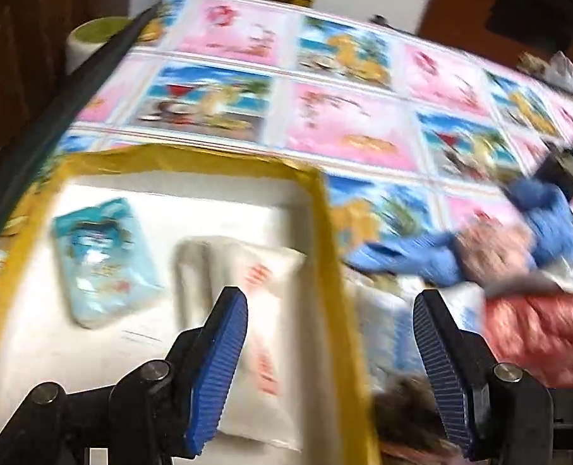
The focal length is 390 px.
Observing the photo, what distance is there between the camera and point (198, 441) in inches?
2.87

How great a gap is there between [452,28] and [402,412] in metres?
1.716

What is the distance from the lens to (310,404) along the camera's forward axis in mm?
184

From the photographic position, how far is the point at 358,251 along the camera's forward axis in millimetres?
266

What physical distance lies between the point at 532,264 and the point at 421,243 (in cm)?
8.5

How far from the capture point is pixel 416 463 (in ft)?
0.492

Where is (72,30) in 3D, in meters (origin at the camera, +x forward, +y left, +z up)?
(1.085, 0.774, 0.682)

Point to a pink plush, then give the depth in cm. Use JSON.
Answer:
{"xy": [497, 247], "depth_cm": 23.5}

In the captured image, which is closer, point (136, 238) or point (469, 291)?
point (469, 291)

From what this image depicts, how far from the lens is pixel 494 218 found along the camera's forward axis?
1.038ft

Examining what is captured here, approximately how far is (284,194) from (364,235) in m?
0.066

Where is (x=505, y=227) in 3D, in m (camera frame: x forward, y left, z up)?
(0.245, -0.155, 0.002)

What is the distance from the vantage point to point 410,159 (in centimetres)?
34.9

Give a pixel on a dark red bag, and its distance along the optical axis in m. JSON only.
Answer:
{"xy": [561, 334], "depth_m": 0.178}

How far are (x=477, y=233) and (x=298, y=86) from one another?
0.256 metres

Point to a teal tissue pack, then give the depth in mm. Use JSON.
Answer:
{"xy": [102, 259], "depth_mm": 205}

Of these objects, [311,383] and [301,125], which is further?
[301,125]

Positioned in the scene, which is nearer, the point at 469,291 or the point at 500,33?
the point at 469,291

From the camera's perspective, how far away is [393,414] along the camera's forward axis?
16.1cm

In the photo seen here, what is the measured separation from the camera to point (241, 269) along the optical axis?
0.207 m
